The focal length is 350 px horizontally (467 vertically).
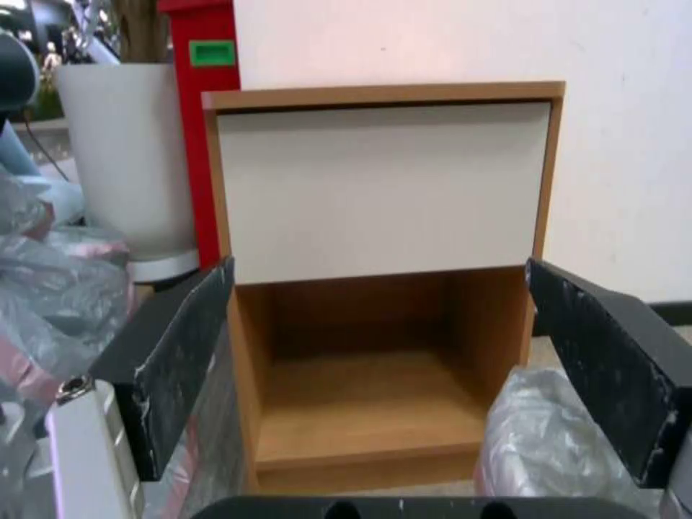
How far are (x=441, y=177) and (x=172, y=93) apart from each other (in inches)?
30.84

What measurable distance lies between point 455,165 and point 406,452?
310 millimetres

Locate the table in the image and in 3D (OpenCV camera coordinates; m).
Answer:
[383,187], at (0.040, -0.060, 0.392)

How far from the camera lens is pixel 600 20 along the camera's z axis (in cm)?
68.0

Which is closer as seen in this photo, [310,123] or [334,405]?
[310,123]

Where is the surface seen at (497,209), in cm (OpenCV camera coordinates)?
(17.5, -4.4, 41.1)

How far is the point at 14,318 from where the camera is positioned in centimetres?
43.3

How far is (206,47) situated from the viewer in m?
0.76

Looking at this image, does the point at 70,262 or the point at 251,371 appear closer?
the point at 251,371

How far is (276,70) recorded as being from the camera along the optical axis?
67.0 centimetres

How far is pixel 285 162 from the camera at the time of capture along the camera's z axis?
14.77 inches

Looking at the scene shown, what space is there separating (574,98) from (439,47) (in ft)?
0.97

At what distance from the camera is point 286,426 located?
540 millimetres

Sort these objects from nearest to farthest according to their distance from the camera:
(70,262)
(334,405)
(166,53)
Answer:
1. (334,405)
2. (70,262)
3. (166,53)

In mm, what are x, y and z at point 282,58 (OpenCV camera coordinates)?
(-121, -286, 665)

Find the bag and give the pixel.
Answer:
(540,440)

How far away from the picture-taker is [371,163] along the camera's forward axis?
0.38m

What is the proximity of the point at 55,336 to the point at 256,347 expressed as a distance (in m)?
0.26

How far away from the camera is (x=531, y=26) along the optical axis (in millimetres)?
675
